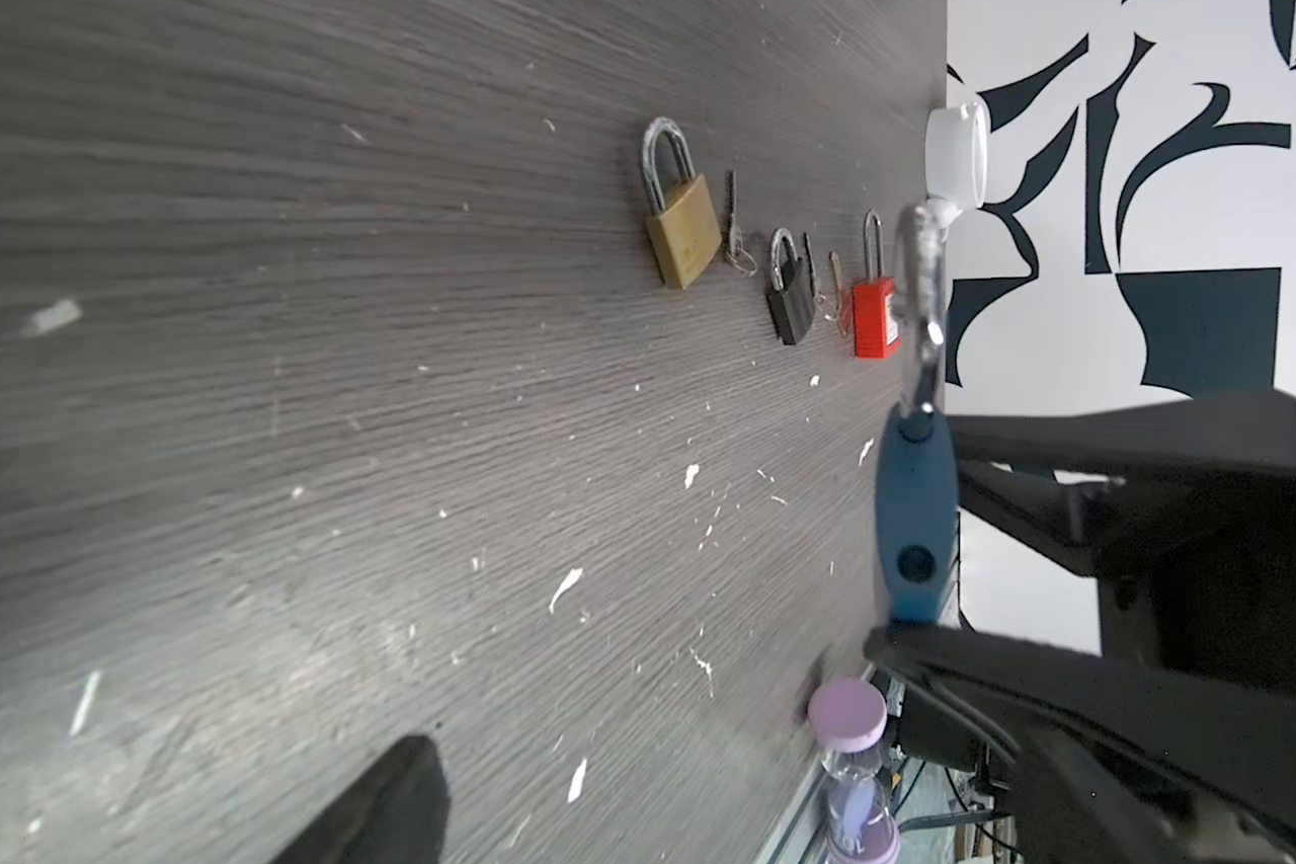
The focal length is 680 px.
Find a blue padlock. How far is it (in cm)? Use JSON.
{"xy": [915, 523], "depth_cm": 12.1}
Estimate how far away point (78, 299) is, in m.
0.106
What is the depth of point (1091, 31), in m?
0.674
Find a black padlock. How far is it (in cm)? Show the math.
Position in the image: (789, 297)
Opposite edges: (775, 231), (799, 342)
Apparent size = √((799 − 775)² + (342 − 231)²) = 114 px
Actual size ≈ 5.3 cm
Depth = focal length × actual size ÷ apparent size = 680 × 5.3 ÷ 114 = 31.6 cm
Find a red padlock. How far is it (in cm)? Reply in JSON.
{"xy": [878, 312], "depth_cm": 43.3}
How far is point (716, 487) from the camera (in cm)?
28.8
